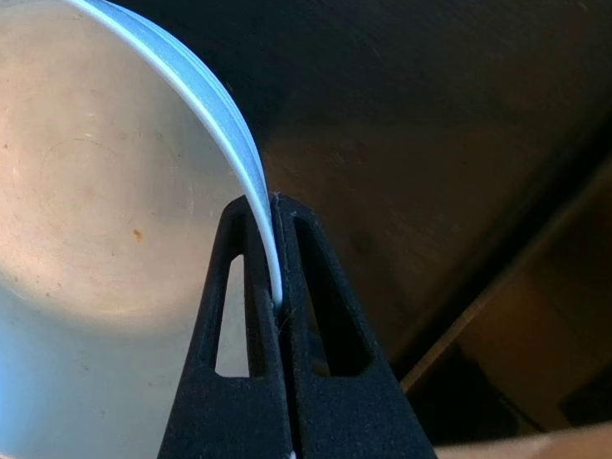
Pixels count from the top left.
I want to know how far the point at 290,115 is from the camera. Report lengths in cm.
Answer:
Approximately 18.3 cm.
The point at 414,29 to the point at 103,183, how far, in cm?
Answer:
Approximately 10.8 cm.
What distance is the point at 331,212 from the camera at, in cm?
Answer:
20.0 cm, roughly.
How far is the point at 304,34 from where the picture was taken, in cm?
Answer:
It's 17.2 cm away.
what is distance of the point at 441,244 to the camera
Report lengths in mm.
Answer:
Somewhere near 210 mm.
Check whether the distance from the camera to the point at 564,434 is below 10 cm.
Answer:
Nope.
